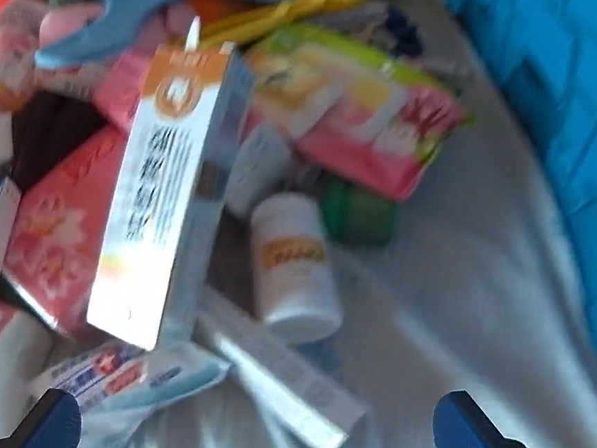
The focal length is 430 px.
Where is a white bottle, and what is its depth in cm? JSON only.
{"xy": [295, 267], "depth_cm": 22.2}
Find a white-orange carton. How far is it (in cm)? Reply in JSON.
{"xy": [169, 197], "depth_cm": 18.6}
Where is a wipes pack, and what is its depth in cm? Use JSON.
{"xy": [135, 385], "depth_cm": 20.2}
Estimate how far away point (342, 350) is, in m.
0.236
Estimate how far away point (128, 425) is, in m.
0.205
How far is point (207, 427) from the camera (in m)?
0.219
